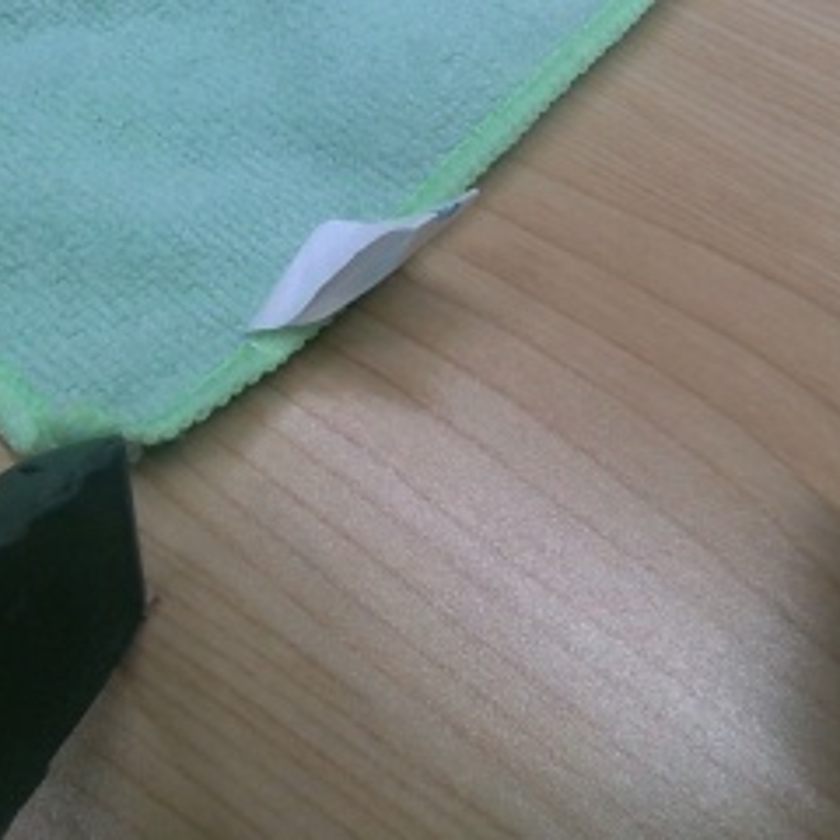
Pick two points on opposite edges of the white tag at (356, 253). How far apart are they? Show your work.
True size ≈ 1.1 cm
Edge pixels: (334, 223), (378, 282)
Apparent size = sqrt((378 - 334)^2 + (282 - 223)^2) = 74 px
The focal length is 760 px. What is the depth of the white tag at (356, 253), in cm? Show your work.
Distance from the camera = focal length * true size / apparent size = 760 * 1.1 / 74 = 11.3 cm
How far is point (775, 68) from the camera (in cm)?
14.1
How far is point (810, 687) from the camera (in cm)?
9.3
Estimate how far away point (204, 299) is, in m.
0.118
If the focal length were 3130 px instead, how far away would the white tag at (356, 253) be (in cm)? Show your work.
Distance from the camera = focal length * true size / apparent size = 3130 * 1.1 / 74 = 46.5 cm
